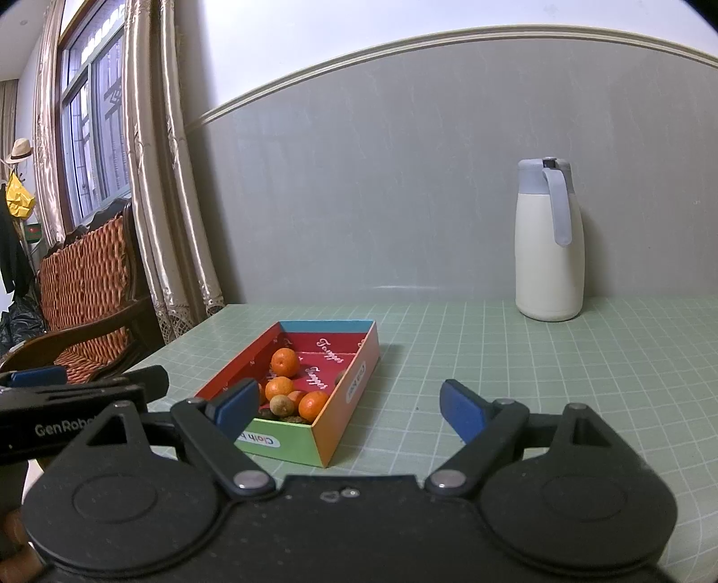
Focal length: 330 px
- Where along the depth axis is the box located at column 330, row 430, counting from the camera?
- Approx. 314 millimeters
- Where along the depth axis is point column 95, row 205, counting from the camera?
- Approx. 1435 millimeters
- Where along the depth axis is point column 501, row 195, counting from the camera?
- Approx. 565 millimeters
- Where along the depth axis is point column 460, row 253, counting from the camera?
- Approx. 640 millimeters
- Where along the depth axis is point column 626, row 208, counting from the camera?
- Approx. 456 millimeters
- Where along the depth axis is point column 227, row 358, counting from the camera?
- Approx. 570 millimeters
